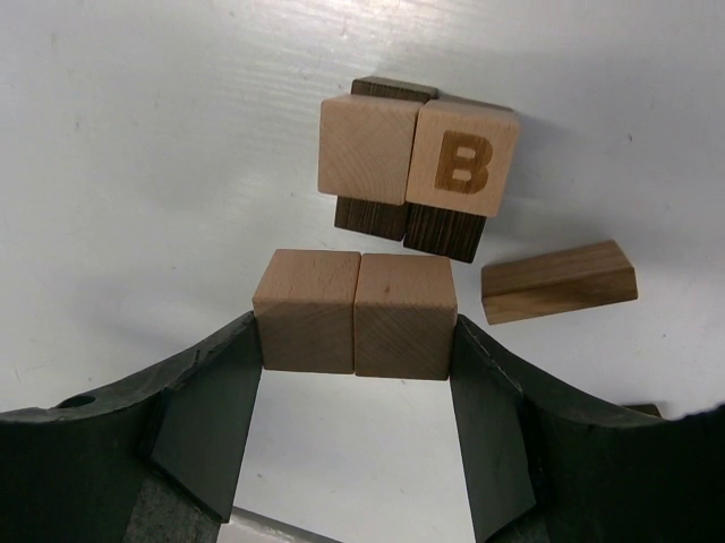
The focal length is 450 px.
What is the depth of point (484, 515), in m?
0.10
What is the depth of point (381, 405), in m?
0.27
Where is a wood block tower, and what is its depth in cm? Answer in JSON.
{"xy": [414, 158], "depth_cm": 14.0}
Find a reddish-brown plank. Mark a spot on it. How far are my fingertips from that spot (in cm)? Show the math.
Where the fingertips would meet: at (355, 324), depth: about 14.9 cm
Reddish-brown plank: at (556, 282), depth: about 18.0 cm
Forward = object depth - fingertip depth = 18.0 - 14.9 = 3.1 cm
Right of the fingertips: about 8.0 cm
Down from the fingertips: about -1.3 cm
Distance = sqrt(forward^2 + right^2 + down^2) = sqrt(3.1^2 + 8.0^2 + (-1.3)^2) = 8.7 cm
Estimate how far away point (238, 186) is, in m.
0.22
